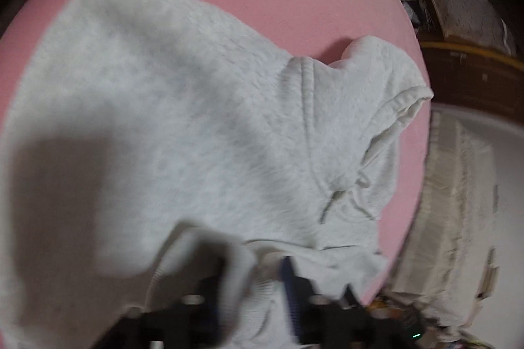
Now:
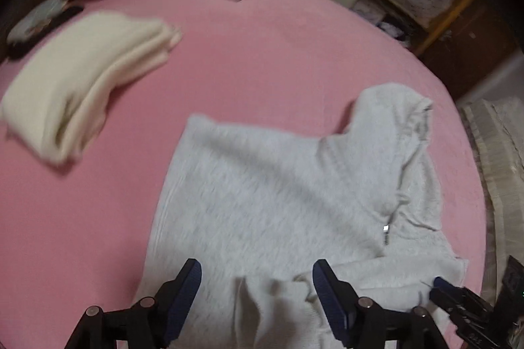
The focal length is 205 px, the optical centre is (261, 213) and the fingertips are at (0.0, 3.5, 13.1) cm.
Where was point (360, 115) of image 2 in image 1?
[361, 59]
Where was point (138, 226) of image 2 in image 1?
out of view
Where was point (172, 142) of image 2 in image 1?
out of view
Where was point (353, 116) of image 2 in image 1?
[352, 54]
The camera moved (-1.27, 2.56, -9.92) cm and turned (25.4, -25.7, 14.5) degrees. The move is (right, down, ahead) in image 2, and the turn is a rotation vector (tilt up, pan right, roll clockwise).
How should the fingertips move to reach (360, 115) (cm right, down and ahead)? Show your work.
In image 1: (361, 59)
Lens distortion: too large to triangulate
Estimated depth ≈ 25.1 cm
Right of the camera ≈ 14.5 cm
Down from the camera ≈ -14.4 cm
Offset = (right, down, depth) - fingertips = (14.5, -14.4, 25.1) - (0.0, 3.5, 13.1) = (14.5, -17.9, 12.0) cm
Between the fingers? no
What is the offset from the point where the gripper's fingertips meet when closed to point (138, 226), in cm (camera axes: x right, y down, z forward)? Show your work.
In image 1: out of view, so can't triangulate
Estimated depth ≈ 18.7 cm
Right of the camera ≈ -13.0 cm
Down from the camera ≈ 1.3 cm
Offset = (right, down, depth) - fingertips = (-13.0, 1.3, 18.7) - (0.0, 3.5, 13.1) = (-13.0, -2.2, 5.6) cm
Between the fingers? no
